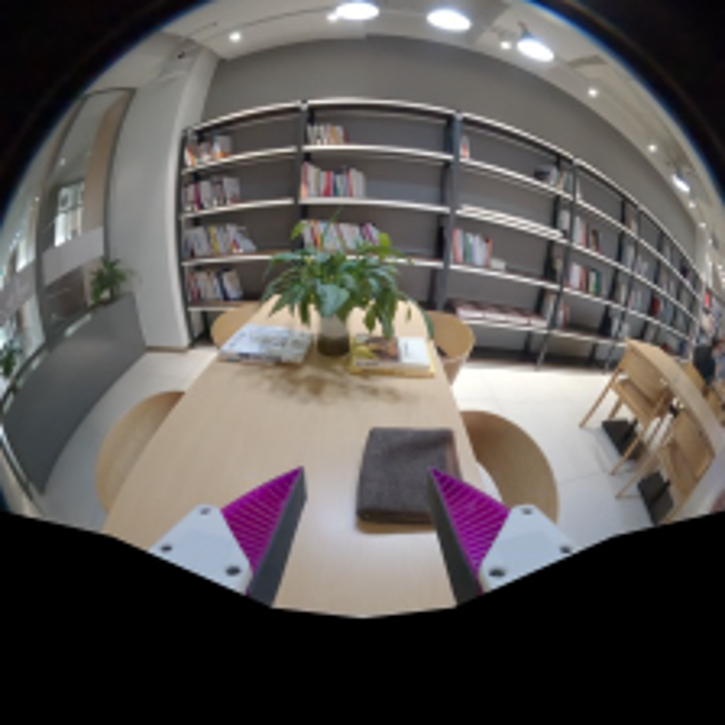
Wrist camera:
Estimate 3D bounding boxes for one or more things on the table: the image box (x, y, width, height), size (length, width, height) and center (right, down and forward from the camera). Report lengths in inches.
1. dark brown folded cloth: [356, 427, 100, 97], [6.6, 6.4, 2.1], [3.1, 7.5, 17.2] in

